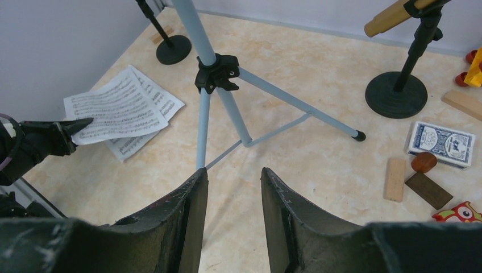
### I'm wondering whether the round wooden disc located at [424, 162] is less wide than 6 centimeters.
yes

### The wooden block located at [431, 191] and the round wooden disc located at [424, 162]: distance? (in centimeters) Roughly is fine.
5 centimeters

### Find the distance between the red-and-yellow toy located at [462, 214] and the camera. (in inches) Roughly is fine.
15 inches

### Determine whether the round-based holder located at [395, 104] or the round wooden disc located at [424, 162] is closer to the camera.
the round wooden disc

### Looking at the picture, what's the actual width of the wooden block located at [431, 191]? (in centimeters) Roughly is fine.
3 centimeters

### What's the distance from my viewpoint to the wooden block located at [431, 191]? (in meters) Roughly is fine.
0.40 meters

